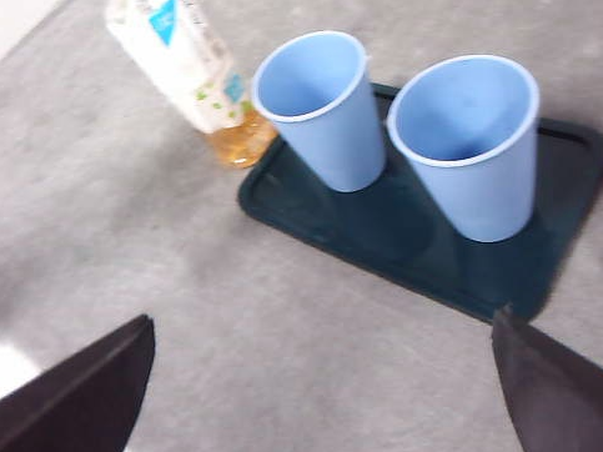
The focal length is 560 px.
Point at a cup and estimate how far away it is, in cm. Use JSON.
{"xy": [461, 119], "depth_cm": 37.5}
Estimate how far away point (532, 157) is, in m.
0.331
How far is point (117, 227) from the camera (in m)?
0.540
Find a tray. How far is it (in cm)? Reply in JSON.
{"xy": [411, 247], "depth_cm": 40.7}
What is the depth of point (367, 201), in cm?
44.5
